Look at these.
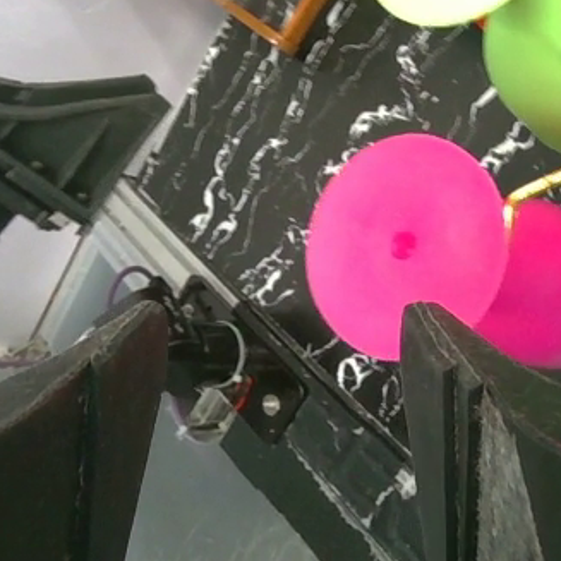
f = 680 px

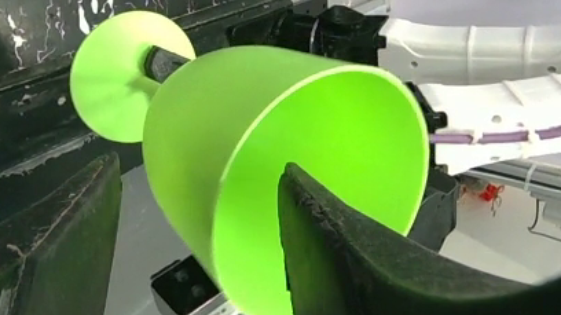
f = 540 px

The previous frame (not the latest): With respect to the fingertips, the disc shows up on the right side of the frame.
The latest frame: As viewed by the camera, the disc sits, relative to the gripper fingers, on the left.
